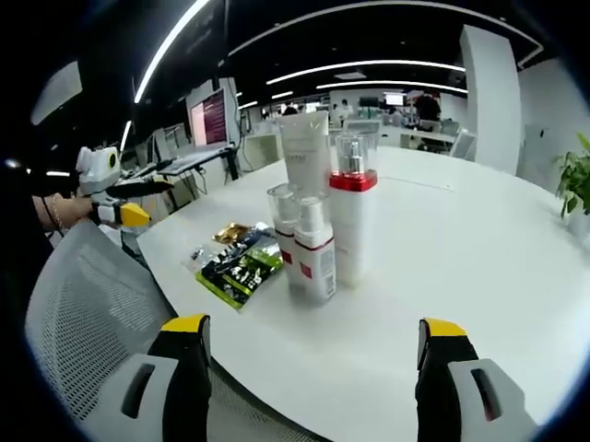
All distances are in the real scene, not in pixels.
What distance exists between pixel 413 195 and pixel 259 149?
3.636 metres

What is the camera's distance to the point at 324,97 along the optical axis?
4460 millimetres

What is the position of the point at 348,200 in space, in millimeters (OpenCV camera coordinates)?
(36, -25, 165)

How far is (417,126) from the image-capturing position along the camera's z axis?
2362 mm

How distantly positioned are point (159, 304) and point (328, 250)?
279mm

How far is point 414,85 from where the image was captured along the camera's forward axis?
3.425 m

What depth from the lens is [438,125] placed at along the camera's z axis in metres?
2.550

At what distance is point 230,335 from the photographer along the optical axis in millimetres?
179

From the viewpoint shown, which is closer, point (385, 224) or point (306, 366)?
point (306, 366)

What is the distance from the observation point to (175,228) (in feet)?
1.391

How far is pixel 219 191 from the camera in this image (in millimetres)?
614

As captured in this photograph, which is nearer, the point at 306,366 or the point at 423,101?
the point at 306,366

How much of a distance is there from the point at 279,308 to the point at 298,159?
0.163 m

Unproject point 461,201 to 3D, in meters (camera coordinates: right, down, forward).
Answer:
(0.390, -0.071, 0.370)

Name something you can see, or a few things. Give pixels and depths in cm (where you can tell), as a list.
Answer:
- red-collared pump bottle (355, 221): 17.1 cm
- round white table (479, 249)
- tall tube (306, 161): 17.8 cm

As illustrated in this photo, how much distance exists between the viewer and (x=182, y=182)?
153.2 centimetres

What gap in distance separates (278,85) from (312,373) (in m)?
5.952
